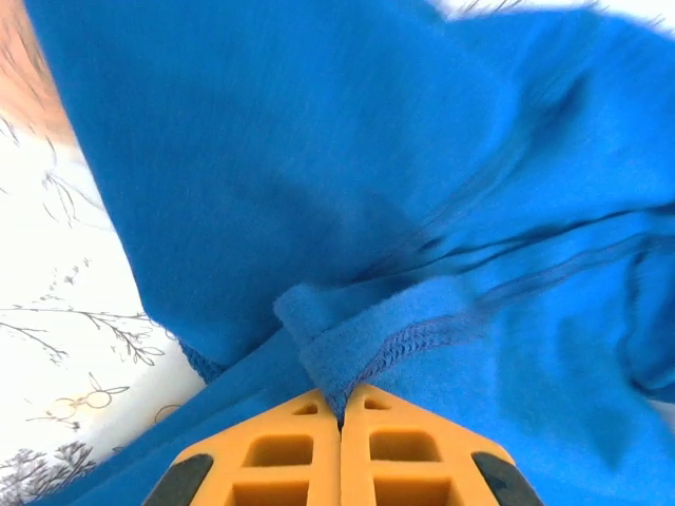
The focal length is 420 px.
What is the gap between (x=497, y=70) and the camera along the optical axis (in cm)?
12.1

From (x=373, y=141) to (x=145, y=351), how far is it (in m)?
0.09

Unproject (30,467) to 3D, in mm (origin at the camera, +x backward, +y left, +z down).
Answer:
(-118, 87, 61)

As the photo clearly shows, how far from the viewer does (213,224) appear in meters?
0.11

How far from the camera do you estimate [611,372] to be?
16.4cm

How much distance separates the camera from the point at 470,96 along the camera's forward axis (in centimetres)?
11.4

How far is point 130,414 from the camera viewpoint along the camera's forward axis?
0.12 m

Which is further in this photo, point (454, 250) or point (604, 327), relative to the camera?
point (604, 327)

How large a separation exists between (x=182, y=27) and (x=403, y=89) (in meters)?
0.06

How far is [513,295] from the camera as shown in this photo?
5.93 inches

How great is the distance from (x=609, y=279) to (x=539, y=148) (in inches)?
2.91

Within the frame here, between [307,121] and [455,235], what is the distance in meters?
0.06

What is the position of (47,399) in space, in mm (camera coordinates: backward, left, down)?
(-115, 80, 41)

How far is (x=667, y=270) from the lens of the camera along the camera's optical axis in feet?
0.57

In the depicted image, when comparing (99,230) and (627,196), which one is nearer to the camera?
(99,230)

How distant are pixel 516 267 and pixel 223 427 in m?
0.11

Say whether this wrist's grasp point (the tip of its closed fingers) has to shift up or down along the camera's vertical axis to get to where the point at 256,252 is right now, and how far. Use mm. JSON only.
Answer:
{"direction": "up", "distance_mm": 35}

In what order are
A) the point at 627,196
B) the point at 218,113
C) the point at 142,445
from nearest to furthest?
the point at 218,113 < the point at 142,445 < the point at 627,196

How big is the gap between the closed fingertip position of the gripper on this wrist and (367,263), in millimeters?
44

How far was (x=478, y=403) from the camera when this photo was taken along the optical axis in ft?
0.40

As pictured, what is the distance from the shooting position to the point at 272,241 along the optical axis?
11.5cm

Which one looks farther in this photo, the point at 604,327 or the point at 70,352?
the point at 604,327

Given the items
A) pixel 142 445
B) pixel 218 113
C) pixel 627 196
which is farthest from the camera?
pixel 627 196

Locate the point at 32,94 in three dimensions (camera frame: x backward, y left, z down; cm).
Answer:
(-9.6, 7.0, -3.7)

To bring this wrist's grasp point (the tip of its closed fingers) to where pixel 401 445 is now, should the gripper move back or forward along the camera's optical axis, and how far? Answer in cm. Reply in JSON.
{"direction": "back", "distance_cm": 2.1}

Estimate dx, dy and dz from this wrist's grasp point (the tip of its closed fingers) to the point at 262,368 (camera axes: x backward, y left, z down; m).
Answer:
(-0.023, 0.022, -0.002)
